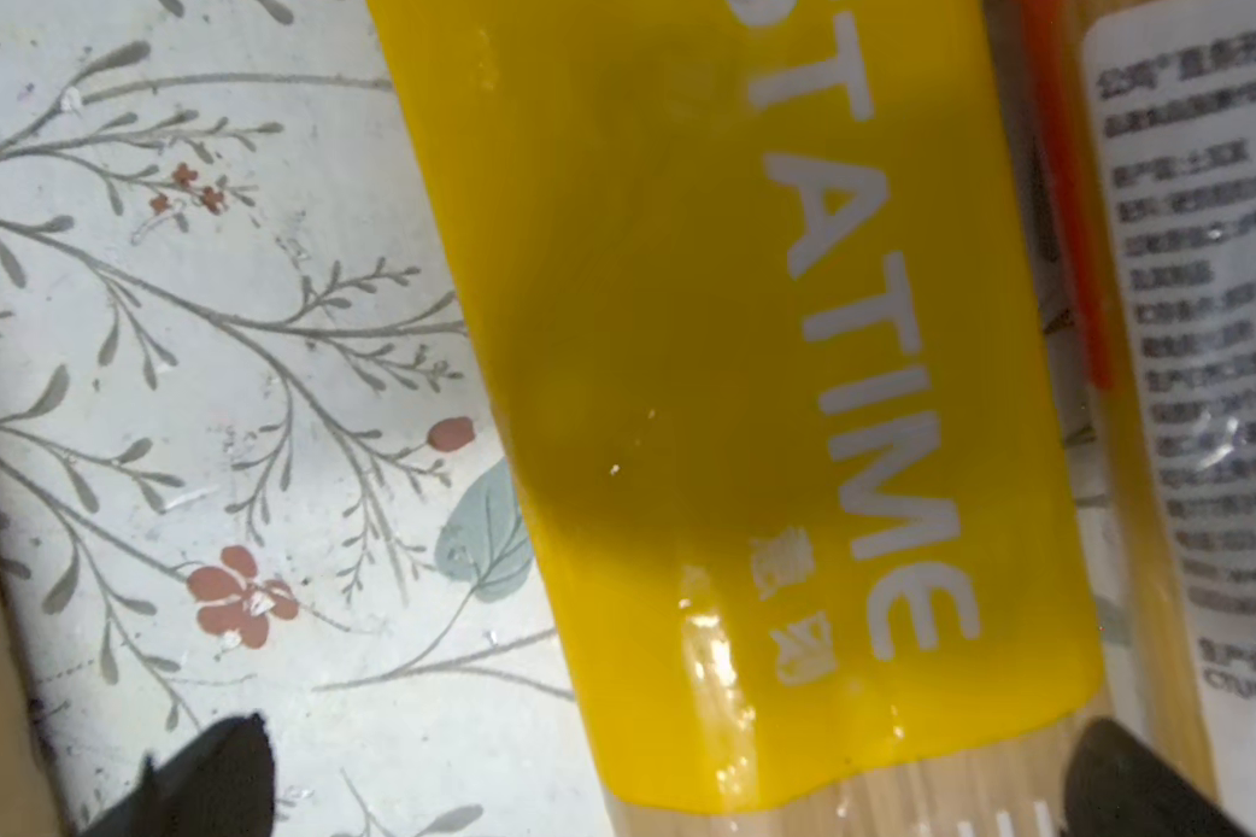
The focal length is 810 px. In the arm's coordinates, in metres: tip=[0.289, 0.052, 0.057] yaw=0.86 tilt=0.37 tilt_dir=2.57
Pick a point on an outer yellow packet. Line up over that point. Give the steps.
Outer yellow packet: pixel (717, 224)
Where the gripper would land: (667, 653)
Offset right in the image ≈ 0.007 m
Offset up in the image ≈ 0.059 m
Image right, in the arm's axes = (cos(yaw), sin(yaw)) = (cos(0.86), sin(0.86)) = (0.652, 0.758)
Image up, in the arm's axes = (-sin(yaw), cos(yaw)) = (-0.758, 0.652)
Move = offset right · image right + offset up · image up = 0.007 · (0.652, 0.758) + 0.059 · (-0.758, 0.652) = (-0.040, 0.044) m
New position = tip + move = (0.289, 0.052) + (-0.040, 0.044) = (0.249, 0.096) m
Distance to move = √((-0.040)² + 0.044²) = 0.059 m
Lined up already (within 0.02 m)? 0.059 ≥ 0.02, so no
